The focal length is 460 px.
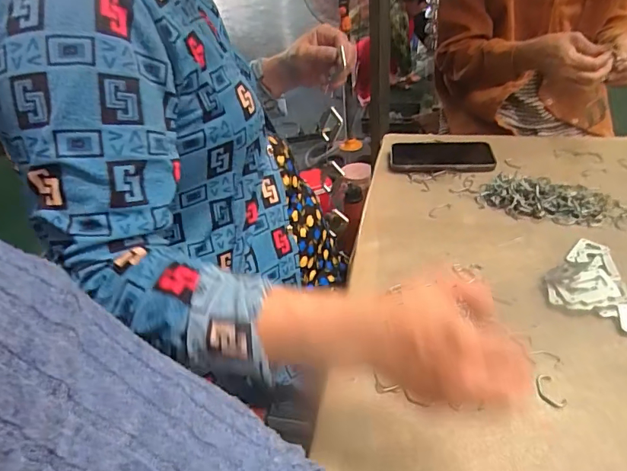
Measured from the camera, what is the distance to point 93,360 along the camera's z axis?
16.6cm

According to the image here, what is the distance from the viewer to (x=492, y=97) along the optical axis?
97.0 cm

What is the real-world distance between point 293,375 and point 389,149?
0.409 meters

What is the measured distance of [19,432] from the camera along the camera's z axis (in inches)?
5.61

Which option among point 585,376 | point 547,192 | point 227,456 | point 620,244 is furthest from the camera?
point 547,192

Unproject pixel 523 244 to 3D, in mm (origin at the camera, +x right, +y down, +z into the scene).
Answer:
(261, 11, 569)

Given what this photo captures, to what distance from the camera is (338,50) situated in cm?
57.8

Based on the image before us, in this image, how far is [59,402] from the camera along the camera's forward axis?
14.9cm

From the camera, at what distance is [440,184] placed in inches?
27.66

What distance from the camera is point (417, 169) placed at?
73.4 cm

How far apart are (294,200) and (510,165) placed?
367 mm

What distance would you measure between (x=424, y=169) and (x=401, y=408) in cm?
42.6

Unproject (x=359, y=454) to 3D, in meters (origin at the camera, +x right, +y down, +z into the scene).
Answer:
(0.037, 0.176, 0.369)

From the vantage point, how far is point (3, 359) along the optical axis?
13.9 centimetres

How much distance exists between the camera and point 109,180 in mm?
331

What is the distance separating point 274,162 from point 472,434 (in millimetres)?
366

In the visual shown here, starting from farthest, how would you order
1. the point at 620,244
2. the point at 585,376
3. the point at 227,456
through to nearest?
the point at 620,244, the point at 585,376, the point at 227,456

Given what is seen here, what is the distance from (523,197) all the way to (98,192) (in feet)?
1.753

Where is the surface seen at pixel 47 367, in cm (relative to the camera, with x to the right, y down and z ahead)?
(-8.7, 4.3, 14.9)

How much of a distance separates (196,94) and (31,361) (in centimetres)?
31.7

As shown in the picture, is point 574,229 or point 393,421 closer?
point 393,421

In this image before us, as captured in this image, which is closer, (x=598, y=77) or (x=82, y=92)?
(x=82, y=92)

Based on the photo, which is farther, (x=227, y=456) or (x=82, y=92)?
(x=82, y=92)
